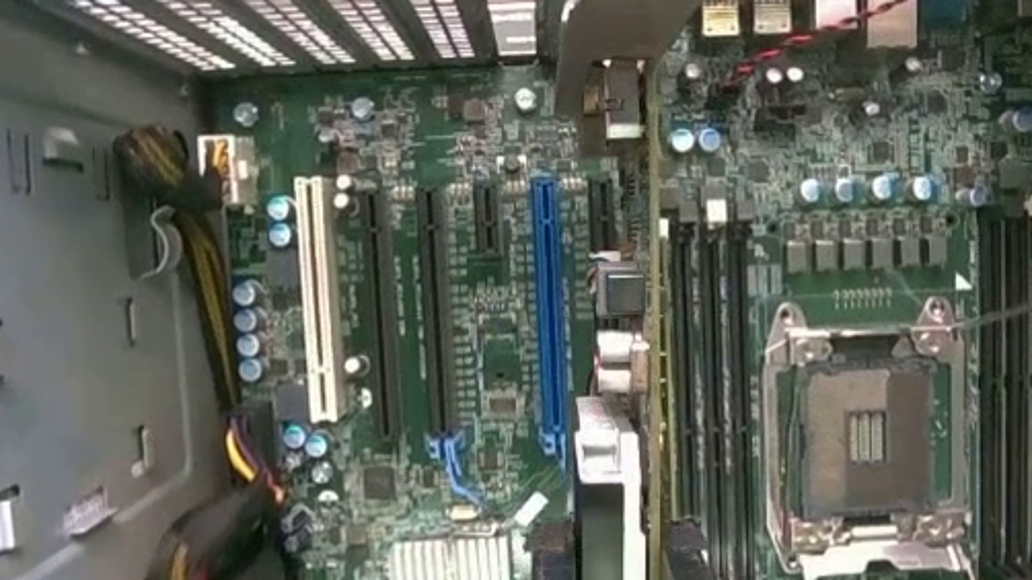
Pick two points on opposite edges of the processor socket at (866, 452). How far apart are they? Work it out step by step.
Real span ≈ 8.1 cm
Edges: (861, 328), (870, 544)
Span in pixels = √((870 - 861)² + (544 - 328)²) = 216 px
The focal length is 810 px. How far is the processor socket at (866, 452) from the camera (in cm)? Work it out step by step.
Distance from the camera = focal length · real span / span in pixels = 810 · 8.1 / 216 = 30.4 cm
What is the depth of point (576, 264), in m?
0.295
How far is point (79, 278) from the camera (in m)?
0.213
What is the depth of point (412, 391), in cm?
29.8
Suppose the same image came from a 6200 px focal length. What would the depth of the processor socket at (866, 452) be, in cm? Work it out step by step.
Distance from the camera = focal length · real span / span in pixels = 6200 · 8.1 / 216 = 232.5 cm
